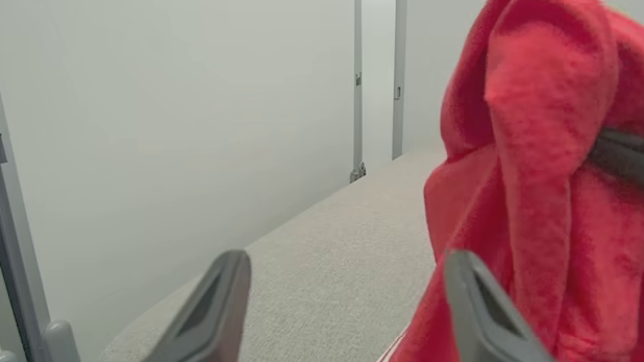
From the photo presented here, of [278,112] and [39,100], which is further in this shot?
[278,112]

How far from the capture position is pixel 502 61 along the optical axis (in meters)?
0.158

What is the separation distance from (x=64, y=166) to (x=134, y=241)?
174 mm

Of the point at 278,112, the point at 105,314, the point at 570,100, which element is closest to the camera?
the point at 570,100

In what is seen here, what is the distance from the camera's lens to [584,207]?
0.535ft

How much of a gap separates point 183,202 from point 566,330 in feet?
2.752

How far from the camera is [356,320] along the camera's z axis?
1.476 ft

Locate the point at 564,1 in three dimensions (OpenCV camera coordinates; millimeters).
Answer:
(72, -53, 150)

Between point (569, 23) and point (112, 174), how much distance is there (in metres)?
0.744

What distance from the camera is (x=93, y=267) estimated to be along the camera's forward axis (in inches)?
30.34

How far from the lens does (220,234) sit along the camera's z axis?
1033 millimetres

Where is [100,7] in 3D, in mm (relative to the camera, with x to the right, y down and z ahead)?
(-300, -235, 742)

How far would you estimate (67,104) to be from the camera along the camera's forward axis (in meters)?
0.711

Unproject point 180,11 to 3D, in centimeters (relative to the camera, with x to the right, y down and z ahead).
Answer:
(-22.6, -27.3, 87.8)

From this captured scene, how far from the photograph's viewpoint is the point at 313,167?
135.8 centimetres

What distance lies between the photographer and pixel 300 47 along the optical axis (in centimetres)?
123.1

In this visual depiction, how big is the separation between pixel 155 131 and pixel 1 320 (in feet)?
1.157

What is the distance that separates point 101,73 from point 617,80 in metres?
0.729

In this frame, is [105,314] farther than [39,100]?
Yes

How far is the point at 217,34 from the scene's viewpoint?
3.161 ft

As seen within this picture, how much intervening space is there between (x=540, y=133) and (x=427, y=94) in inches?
50.25

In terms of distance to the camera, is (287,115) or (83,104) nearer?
(83,104)

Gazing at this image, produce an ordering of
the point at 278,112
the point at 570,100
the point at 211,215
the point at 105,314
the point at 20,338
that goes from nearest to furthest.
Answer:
the point at 570,100 → the point at 20,338 → the point at 105,314 → the point at 211,215 → the point at 278,112
